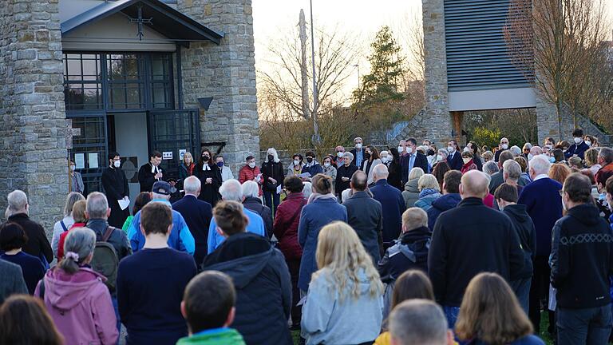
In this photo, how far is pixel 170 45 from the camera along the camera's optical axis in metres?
19.3

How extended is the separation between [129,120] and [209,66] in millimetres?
2460

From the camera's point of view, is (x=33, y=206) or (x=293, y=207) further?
(x=33, y=206)

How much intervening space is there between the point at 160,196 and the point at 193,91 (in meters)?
11.1

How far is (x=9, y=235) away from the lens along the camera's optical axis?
636 centimetres

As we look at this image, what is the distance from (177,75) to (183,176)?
3.14 meters

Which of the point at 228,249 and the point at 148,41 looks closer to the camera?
the point at 228,249

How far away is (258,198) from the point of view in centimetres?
905

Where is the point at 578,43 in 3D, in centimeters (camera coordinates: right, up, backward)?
(983, 466, -2858)

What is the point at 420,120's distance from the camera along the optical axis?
104 ft

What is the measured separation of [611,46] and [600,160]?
28.4 meters

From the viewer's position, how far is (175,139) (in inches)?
744

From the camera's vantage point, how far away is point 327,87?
43.6m

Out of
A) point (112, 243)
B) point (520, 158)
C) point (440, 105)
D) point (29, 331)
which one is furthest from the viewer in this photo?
point (440, 105)

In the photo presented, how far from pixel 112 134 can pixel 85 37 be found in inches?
118

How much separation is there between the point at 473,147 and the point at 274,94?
22592 millimetres

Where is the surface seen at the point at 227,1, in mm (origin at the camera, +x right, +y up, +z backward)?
(-1901, 4080, -18922)

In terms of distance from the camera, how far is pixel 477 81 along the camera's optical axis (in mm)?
30250

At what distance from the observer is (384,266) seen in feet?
21.4

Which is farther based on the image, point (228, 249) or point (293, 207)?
point (293, 207)

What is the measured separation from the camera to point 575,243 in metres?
6.39

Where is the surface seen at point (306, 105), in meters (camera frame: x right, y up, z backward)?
(0.02, 3.42, -40.53)

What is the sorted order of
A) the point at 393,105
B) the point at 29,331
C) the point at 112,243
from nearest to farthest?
1. the point at 29,331
2. the point at 112,243
3. the point at 393,105
